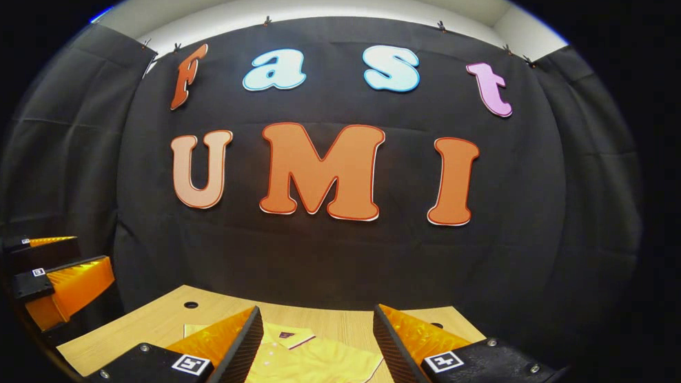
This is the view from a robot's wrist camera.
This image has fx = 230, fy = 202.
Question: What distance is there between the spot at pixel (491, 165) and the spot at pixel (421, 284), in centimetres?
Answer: approximately 52 cm

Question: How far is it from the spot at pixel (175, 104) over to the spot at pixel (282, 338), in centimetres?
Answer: approximately 104 cm

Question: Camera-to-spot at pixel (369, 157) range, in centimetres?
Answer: approximately 63 cm

